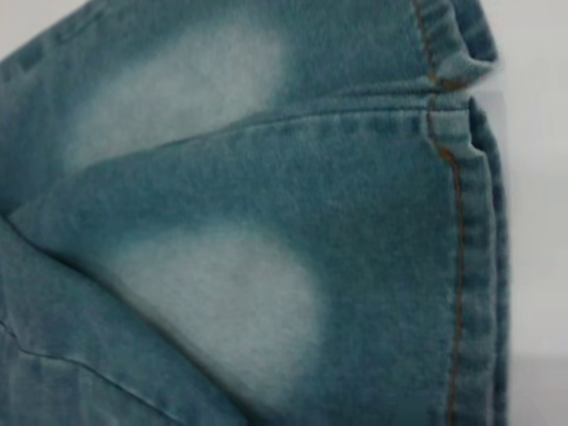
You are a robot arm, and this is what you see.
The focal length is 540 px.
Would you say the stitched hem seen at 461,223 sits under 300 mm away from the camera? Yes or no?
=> yes
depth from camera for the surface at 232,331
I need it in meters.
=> 0.263 m
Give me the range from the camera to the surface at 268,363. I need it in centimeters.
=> 25.0 cm
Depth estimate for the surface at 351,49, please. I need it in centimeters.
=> 26.8 cm
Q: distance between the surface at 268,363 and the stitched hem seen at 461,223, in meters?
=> 0.108 m
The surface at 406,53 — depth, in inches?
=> 9.9 in
